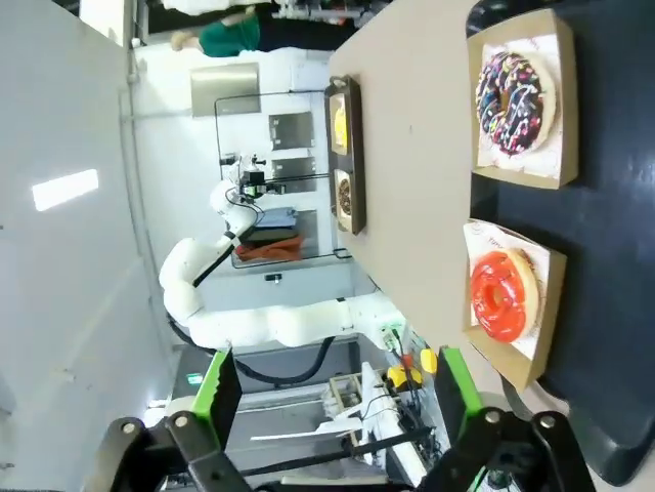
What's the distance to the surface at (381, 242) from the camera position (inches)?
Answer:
approx. 31.0in
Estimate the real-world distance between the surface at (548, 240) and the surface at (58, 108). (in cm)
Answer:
approx. 292.3cm
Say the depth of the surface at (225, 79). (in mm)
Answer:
approx. 3608mm
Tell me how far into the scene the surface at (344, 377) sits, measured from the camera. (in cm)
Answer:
approx. 417.6cm
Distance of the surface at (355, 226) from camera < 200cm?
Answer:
yes
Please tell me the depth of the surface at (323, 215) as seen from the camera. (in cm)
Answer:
approx. 435.1cm
